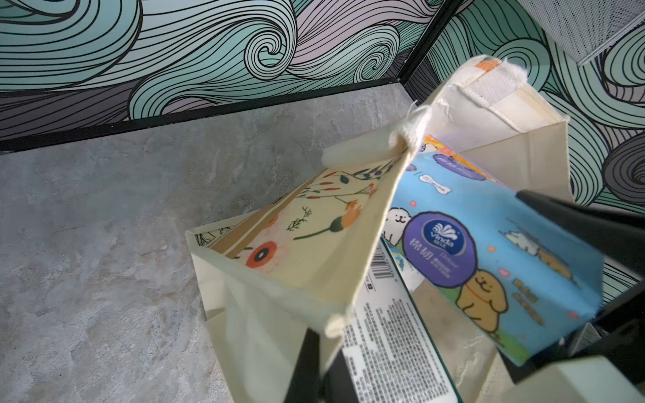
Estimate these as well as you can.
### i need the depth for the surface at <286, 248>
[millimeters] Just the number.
141

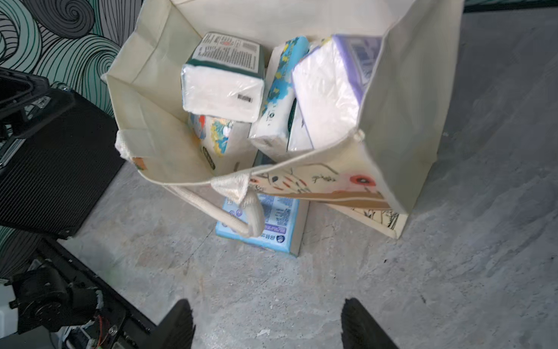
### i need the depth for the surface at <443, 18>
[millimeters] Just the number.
196

